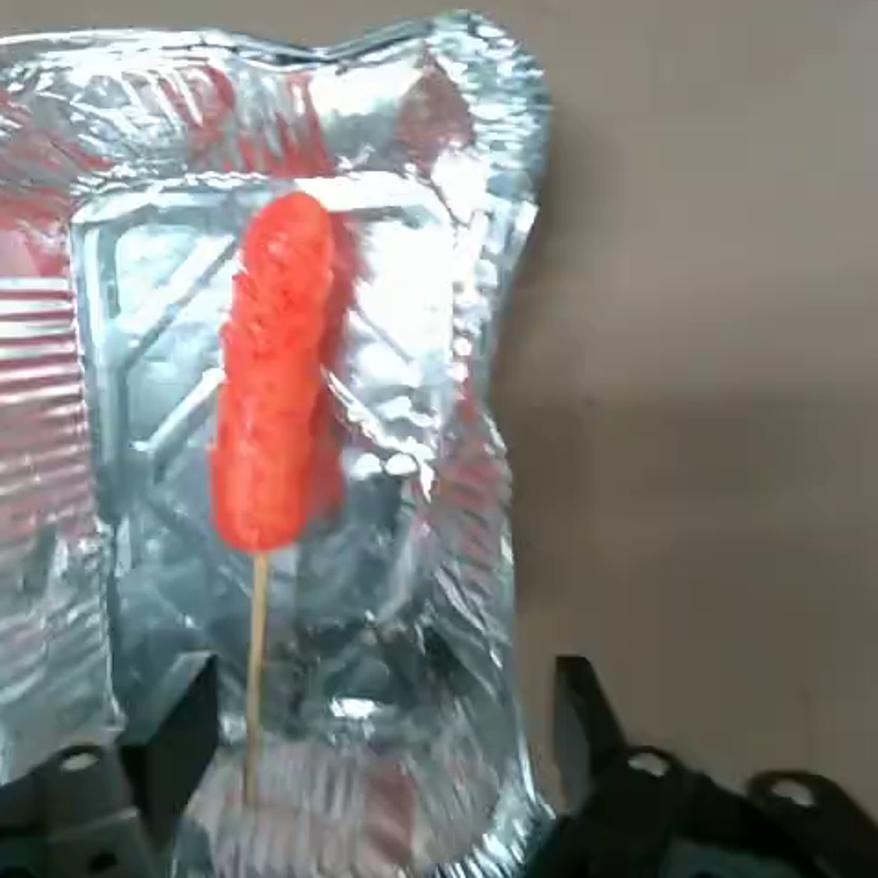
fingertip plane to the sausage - 4cm
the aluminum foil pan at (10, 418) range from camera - 19cm
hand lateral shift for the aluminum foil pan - Left: 10cm
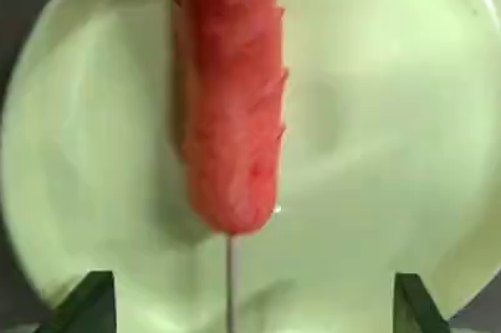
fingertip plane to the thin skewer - 2cm
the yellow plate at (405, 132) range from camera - 17cm
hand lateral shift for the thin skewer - Left: 1cm
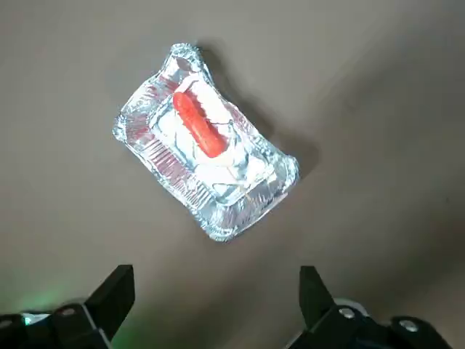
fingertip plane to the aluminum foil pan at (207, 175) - 26cm
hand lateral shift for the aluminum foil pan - Left: 3cm
